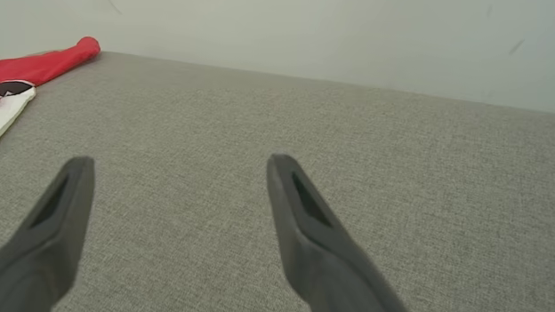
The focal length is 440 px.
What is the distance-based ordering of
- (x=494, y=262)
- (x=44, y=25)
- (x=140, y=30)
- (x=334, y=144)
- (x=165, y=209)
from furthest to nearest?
(x=44, y=25)
(x=140, y=30)
(x=334, y=144)
(x=165, y=209)
(x=494, y=262)

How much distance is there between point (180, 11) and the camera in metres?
0.61

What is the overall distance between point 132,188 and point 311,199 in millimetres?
195

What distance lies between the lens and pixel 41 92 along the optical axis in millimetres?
399

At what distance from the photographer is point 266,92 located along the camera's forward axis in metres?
0.39

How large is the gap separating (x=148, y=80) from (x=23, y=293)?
37.2 cm

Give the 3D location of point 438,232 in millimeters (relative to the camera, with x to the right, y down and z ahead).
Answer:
(79, 38, 238)

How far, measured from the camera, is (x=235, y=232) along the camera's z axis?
235 millimetres

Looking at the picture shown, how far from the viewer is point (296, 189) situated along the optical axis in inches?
3.88

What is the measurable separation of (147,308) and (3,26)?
0.84m

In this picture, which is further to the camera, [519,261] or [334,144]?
[334,144]

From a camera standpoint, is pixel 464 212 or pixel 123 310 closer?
pixel 123 310

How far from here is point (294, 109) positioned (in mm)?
355

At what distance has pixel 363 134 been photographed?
318 mm

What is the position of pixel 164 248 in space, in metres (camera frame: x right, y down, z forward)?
(-0.059, 0.049, 0.227)

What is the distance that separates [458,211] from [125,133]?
0.23 metres

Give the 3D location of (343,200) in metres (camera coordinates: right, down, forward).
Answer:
(0.036, 0.024, 0.256)

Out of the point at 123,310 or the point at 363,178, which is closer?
the point at 123,310

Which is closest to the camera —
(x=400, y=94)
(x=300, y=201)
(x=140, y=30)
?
(x=300, y=201)

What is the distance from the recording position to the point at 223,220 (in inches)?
9.54

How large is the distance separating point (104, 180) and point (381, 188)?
0.560 ft

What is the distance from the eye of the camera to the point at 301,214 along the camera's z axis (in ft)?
0.30
